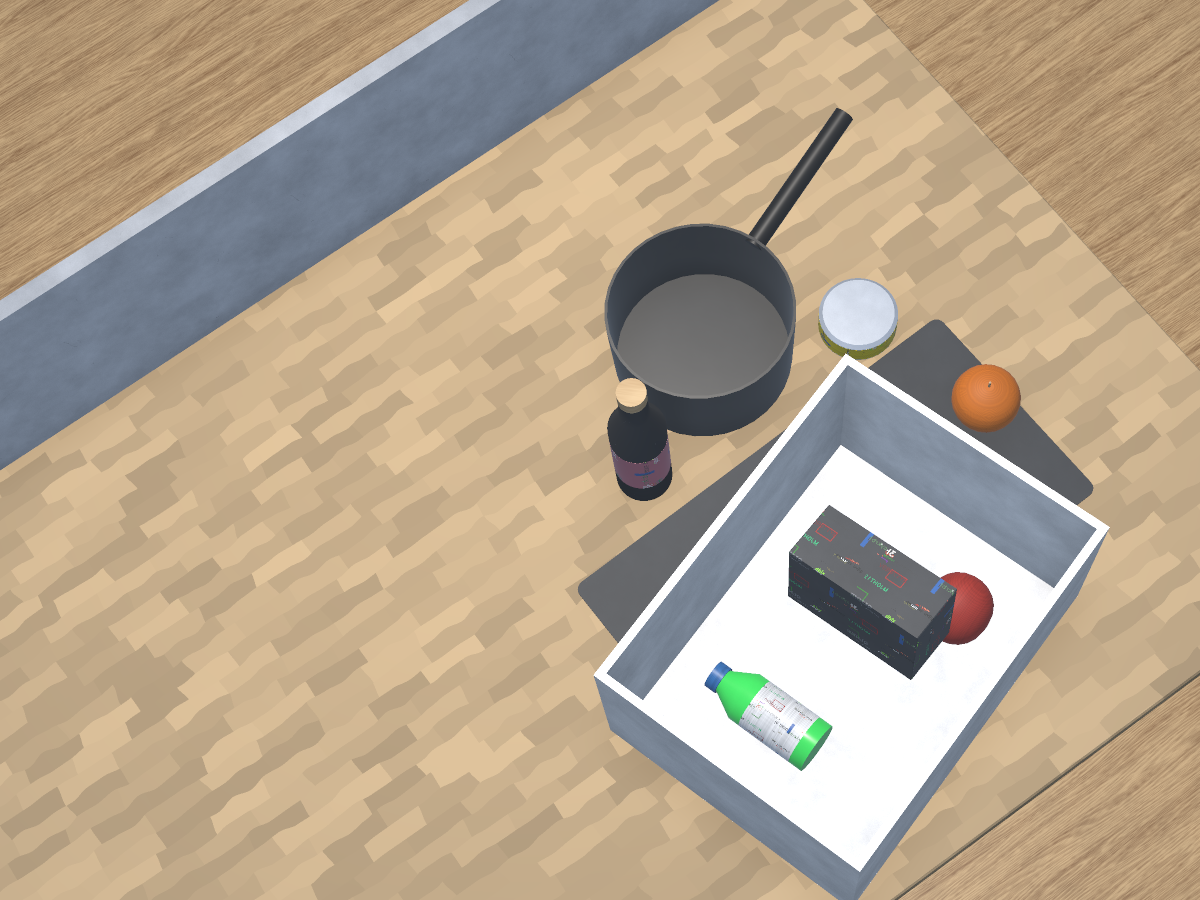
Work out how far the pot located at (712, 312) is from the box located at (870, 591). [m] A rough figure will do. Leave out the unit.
0.4
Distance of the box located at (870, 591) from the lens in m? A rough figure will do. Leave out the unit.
2.0
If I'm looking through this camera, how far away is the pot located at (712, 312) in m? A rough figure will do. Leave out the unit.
2.3
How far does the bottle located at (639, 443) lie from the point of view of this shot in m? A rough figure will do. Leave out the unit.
2.1
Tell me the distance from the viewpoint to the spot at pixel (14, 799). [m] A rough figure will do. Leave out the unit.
2.2
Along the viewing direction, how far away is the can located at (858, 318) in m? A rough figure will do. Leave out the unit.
2.3
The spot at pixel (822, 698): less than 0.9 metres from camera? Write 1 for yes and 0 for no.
0
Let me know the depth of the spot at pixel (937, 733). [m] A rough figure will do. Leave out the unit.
2.1
